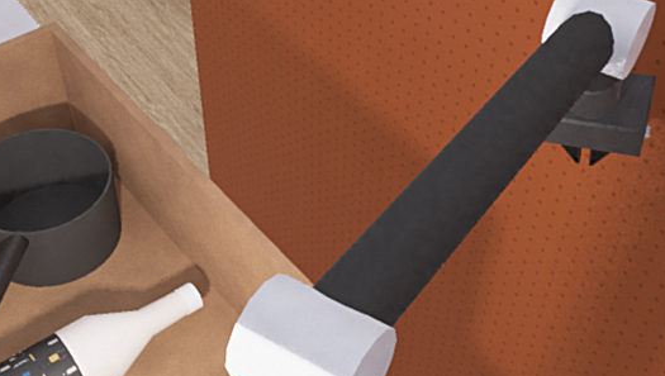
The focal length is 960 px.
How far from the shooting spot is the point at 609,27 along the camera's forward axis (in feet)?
2.36

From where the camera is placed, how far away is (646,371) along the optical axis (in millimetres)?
1165

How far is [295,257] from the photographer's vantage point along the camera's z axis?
1.95 m

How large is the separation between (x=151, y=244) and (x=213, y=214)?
0.607 ft

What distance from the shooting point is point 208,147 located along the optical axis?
2.10 meters

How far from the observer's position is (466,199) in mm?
564

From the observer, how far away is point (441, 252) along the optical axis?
54.2 cm

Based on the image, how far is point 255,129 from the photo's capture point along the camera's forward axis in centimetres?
184.5

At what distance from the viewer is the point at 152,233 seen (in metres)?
1.16

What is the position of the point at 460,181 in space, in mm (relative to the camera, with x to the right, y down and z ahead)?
(75, -4, 568)

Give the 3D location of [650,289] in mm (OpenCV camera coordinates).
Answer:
(361, 115, 1097)

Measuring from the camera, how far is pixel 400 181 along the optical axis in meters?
1.46

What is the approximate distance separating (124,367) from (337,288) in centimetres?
54.5

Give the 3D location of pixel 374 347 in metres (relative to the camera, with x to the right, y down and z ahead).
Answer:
(0.020, 0.077, 0.464)

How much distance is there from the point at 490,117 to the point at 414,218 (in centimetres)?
11.4
